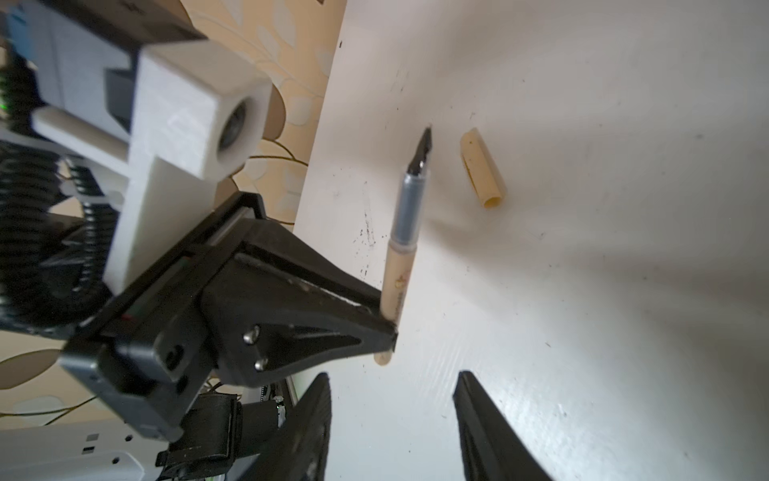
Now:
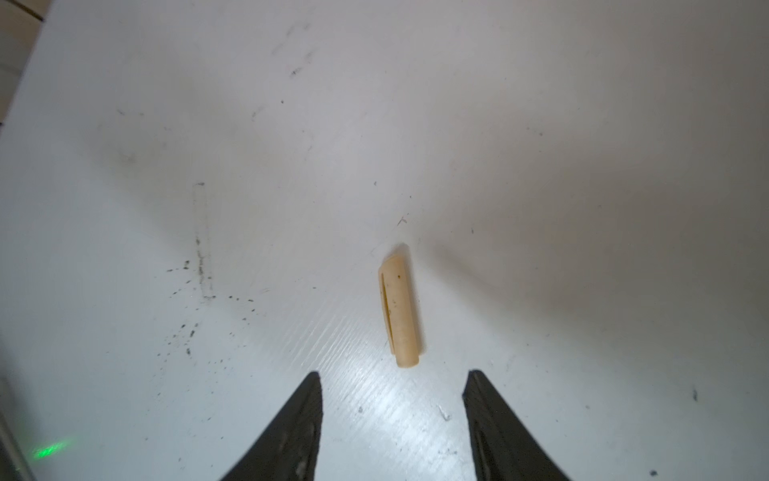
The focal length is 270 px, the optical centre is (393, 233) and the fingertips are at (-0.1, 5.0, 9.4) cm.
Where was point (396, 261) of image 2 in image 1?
[468, 134]
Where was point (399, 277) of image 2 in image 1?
[472, 142]
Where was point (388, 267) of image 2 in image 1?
[463, 141]
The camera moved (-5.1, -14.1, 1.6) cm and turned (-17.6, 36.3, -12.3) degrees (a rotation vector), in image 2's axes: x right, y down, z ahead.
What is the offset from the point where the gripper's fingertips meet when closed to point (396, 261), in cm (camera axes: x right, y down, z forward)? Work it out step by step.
Match in image 1: (468, 134)
Lens distortion: small
Without the rotation = (468, 134) rotated by (17.6, -36.3, 12.3) degrees = (323, 25)
Shift in y = 25 - 261 = -236 px
Pixels from centre = 25 - 233 = -208 px
Depth = (focal length * move down - pixels from centre * move ahead) / shift = (270 * (-14.1) - (-208) * 1.6) / (-236) = (-3807 - (-332.8)) / (-236) = -3474.2 / (-236) = 14.7 cm
Right of the camera = (x - centre x) * depth / focal length = (396 - 393) * 14.7 / 270 = 0.2 cm
Down from the camera = (y - centre y) * depth / focal length = (261 - 233) * 14.7 / 270 = 1.5 cm
Offset = (right, down, depth) - fingertips = (0.2, 1.5, 14.7) - (-0.1, 5.0, 9.4) = (0.3, -3.5, 5.3) cm
Between the fingers? no
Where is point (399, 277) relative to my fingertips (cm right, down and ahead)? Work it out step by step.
Match in image 1: (472, 142)
Lens distortion: small
Without the rotation = (472, 142) rotated by (17.6, -36.3, 12.3) degrees = (325, 37)
Shift in y = 37 - 277 = -240 px
Pixels from centre = 37 - 233 = -196 px
Depth = (focal length * move down - pixels from centre * move ahead) / shift = (270 * (-14.1) - (-196) * 1.6) / (-240) = (-3807 - (-313.6)) / (-240) = -3493.4 / (-240) = 14.6 cm
Right of the camera ≈ 0.3 cm
Down from the camera ≈ 2.2 cm
Offset = (right, down, depth) - fingertips = (0.3, 2.2, 14.6) - (-0.1, 5.0, 9.4) = (0.4, -2.8, 5.2) cm
Between the fingers? no
